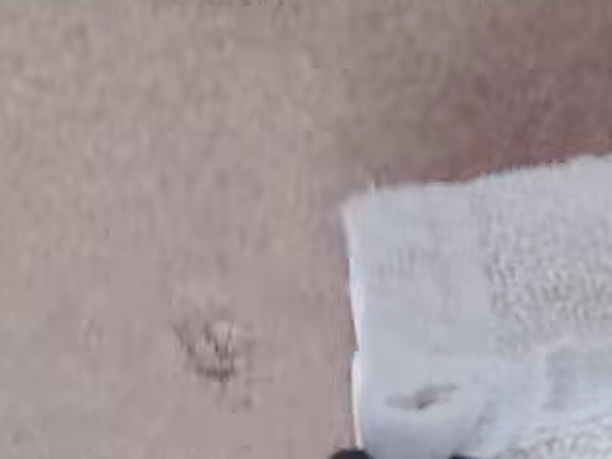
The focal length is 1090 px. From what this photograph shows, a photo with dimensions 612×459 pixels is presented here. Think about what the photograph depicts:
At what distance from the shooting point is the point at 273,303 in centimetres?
19.6

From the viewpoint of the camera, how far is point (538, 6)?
18.7 cm

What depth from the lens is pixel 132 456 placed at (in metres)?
0.201

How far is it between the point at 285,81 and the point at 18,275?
6.2cm

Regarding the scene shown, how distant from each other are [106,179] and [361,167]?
0.047 meters

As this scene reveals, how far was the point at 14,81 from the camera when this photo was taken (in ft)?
0.636

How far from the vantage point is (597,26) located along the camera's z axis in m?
0.186

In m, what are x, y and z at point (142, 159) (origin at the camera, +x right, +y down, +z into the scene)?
(-0.030, -0.013, 0.194)

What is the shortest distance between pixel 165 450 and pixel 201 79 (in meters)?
0.069

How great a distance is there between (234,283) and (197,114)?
3.1 cm

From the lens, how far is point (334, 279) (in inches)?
7.66

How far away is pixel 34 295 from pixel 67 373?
16 mm

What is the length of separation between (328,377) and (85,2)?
8.2 centimetres

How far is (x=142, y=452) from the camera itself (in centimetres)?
20.1

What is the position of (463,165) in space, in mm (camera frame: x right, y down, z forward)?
(28, -11, 191)

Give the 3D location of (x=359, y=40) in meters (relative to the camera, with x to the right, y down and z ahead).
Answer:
(0.009, -0.033, 0.189)

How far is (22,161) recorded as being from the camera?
196mm

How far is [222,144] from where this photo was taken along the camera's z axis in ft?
0.632
